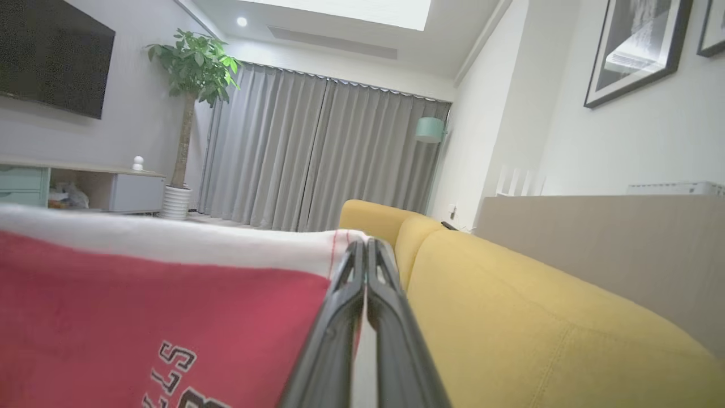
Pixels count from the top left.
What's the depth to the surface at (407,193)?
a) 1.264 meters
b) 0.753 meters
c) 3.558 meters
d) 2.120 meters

c

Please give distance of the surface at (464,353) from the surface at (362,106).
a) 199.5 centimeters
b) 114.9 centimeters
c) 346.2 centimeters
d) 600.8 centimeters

c

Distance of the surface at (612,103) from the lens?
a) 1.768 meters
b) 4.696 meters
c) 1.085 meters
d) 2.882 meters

c

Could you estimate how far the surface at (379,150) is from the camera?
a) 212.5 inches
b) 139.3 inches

b

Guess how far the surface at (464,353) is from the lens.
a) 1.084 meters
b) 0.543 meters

b

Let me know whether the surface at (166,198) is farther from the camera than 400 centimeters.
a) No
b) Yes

a

